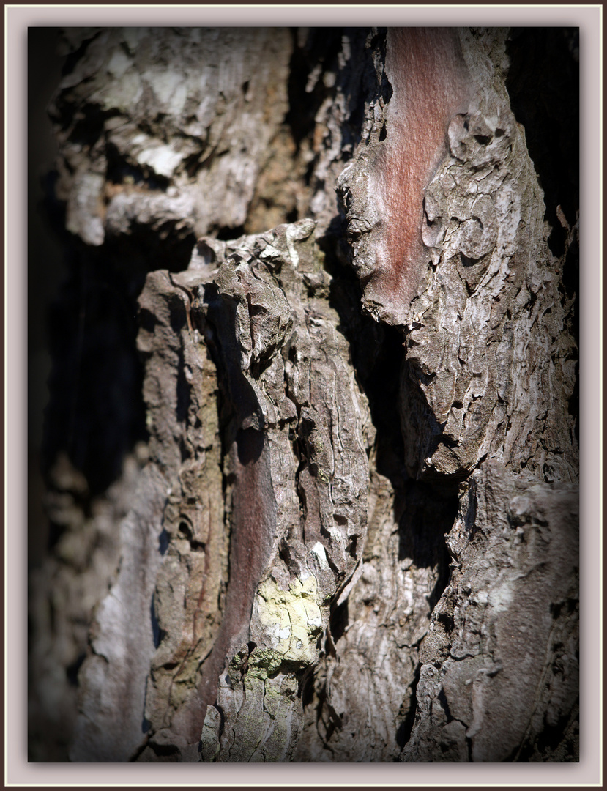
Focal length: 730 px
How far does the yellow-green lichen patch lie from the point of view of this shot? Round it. 17 cm
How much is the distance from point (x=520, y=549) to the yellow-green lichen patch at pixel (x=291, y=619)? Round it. 6 cm
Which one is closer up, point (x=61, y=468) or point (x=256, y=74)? point (x=256, y=74)
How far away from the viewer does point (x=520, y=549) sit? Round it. 16 cm
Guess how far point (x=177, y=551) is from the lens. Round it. 19 cm
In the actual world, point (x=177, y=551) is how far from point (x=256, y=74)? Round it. 14 cm
